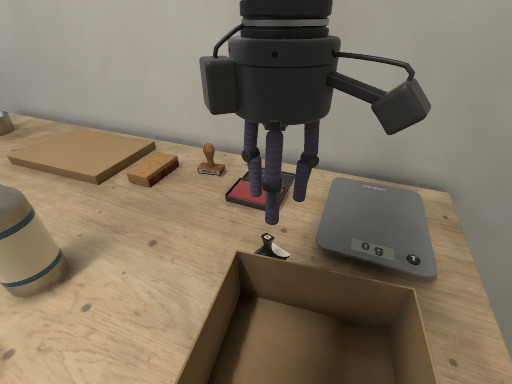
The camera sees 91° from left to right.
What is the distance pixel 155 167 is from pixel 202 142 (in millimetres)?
196

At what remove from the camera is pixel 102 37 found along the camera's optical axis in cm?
66.0

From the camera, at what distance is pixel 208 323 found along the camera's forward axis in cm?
23.3

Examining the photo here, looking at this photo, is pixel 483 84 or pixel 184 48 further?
pixel 184 48

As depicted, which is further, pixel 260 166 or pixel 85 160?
pixel 85 160

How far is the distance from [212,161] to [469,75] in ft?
1.661

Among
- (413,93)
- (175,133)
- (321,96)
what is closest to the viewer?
(413,93)

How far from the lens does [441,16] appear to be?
0.398 m

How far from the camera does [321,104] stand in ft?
0.599

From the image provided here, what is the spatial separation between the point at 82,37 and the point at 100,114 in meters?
0.221

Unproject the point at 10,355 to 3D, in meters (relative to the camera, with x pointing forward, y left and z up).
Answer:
(0.280, 0.276, -0.184)

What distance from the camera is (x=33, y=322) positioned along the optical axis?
31.1 cm

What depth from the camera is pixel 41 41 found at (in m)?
0.750

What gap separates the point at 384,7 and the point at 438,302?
463 mm

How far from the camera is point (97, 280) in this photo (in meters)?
0.359

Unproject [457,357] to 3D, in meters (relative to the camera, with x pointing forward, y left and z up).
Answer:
(0.274, -0.221, -0.182)

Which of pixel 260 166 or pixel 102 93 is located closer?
pixel 260 166

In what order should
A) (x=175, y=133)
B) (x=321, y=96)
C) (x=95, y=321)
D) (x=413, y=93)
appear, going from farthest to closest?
(x=175, y=133) → (x=95, y=321) → (x=321, y=96) → (x=413, y=93)

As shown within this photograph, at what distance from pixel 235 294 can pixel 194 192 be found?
27.7 centimetres

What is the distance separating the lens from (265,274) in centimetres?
30.1

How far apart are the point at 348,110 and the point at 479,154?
259 mm

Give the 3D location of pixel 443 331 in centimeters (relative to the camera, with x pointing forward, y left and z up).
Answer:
(29.7, -22.3, -16.6)

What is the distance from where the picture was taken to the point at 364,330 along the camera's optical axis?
0.296m
